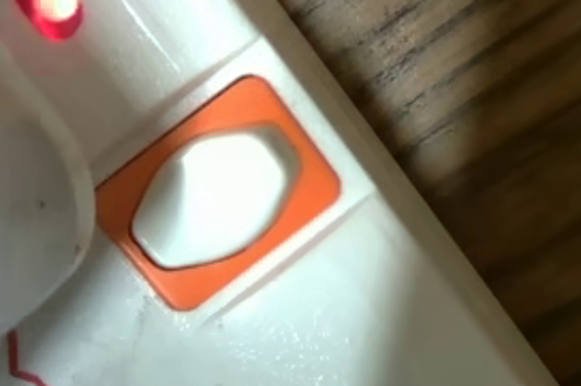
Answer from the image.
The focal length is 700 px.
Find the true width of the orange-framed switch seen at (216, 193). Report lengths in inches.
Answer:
0.6in, roughly.
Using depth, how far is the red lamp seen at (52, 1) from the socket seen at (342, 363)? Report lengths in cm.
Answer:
It comes to 4.5cm.
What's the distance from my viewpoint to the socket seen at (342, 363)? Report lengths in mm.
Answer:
74mm, roughly.
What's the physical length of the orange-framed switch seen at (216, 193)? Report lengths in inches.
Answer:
around 0.9in
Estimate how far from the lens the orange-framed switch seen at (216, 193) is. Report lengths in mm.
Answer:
Maybe 69mm.
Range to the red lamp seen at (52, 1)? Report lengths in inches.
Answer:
2.5in.
